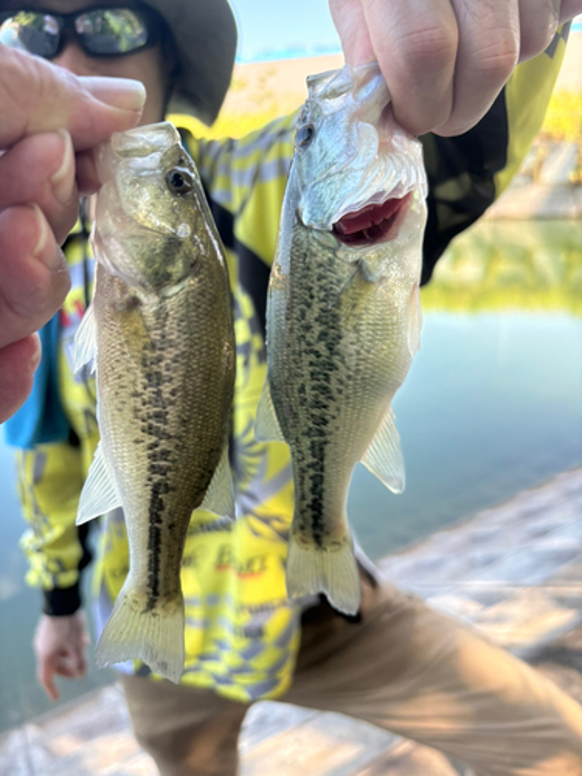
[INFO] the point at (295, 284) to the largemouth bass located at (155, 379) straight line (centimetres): 4.9
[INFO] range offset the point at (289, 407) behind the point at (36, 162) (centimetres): 4.9
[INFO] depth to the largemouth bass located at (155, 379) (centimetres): 22.4
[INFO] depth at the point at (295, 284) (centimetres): 24.0
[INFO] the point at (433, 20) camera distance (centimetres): 21.0
